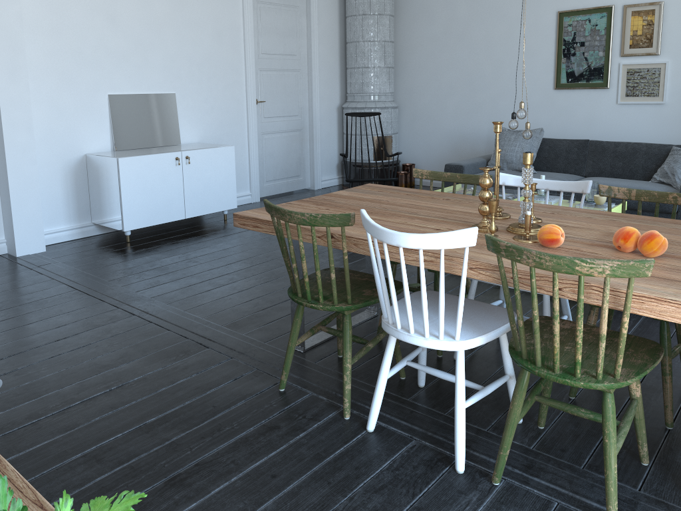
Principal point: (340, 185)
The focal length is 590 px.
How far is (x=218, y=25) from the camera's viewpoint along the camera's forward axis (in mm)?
6051

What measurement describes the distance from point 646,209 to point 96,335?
13.8 feet

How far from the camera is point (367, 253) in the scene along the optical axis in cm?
217

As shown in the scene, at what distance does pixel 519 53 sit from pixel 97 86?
4.40 meters

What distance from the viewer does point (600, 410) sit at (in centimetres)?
231

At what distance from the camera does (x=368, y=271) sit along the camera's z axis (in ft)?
10.8

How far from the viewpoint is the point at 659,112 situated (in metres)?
5.72

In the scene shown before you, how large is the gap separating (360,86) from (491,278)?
5628mm

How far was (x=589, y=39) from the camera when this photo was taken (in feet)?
19.8

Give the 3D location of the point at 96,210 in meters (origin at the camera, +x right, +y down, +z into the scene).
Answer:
(-2.13, 0.22, 5.11)

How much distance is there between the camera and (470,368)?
2670 mm

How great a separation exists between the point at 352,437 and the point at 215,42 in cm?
475

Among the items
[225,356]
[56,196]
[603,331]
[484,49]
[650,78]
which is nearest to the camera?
[603,331]

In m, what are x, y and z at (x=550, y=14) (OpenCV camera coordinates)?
(2.24, -1.83, 6.26)

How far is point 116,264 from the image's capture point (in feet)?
14.3

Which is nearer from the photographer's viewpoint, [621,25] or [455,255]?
[455,255]

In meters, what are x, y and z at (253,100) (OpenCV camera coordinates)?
(-0.96, -0.94, 6.47)

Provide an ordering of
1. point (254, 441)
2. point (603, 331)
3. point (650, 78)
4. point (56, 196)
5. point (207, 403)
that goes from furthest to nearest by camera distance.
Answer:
point (650, 78) → point (56, 196) → point (207, 403) → point (254, 441) → point (603, 331)

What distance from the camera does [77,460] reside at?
2.05 m

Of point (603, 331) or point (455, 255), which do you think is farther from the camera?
point (455, 255)

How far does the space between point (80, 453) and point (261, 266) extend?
2218 millimetres

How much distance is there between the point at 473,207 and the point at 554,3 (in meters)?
4.39

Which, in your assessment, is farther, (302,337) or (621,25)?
(621,25)
